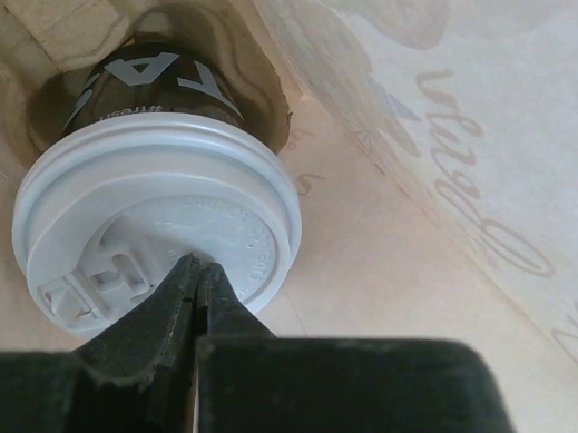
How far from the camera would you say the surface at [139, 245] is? 0.145 metres
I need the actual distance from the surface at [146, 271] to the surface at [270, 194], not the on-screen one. 0.047 metres
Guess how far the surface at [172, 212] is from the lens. 0.141 metres
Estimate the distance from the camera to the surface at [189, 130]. 0.138 metres
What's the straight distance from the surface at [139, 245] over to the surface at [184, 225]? 0.016 metres
